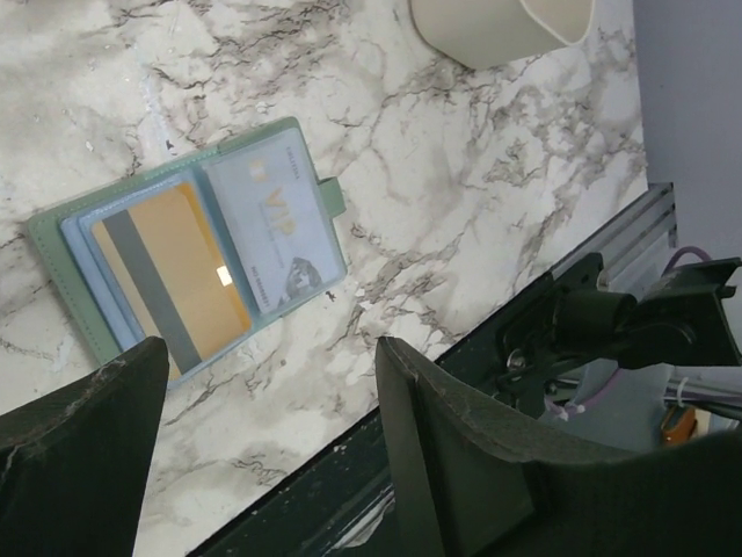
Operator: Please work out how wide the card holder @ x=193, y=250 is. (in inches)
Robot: 3.9 inches.
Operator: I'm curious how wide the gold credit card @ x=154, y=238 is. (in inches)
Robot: 2.1 inches.
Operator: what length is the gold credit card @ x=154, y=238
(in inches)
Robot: 3.3 inches.
